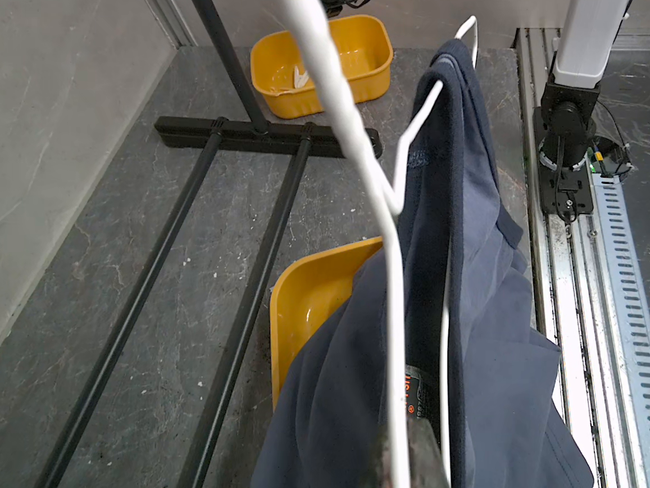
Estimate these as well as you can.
**Please tell me the depth of pixel (559, 117) as seen from the camera. (in centimeters) Leave out the unit.**
44.1

**Between pixel (13, 409) and pixel (559, 117), what's the distance (centimeters)? Leave out the unit.**
76.0

**is pixel (455, 477) further away than 30 centimetres from cam
Write 1 for yes and 0 for no.**
0

